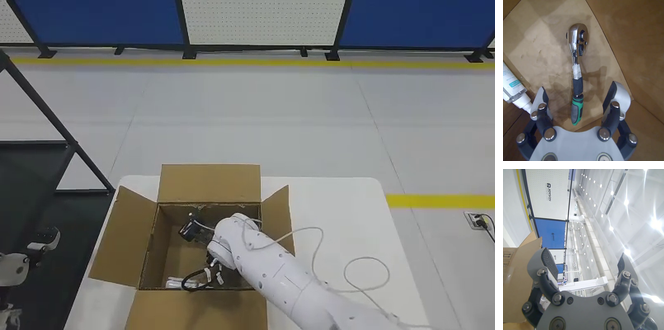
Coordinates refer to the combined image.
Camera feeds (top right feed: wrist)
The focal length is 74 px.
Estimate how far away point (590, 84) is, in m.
0.163
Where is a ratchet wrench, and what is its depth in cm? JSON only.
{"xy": [577, 76], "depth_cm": 12.6}
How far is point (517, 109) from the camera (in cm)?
15.9
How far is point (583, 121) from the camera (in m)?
0.203
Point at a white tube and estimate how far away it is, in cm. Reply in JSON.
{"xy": [503, 76], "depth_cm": 11.5}
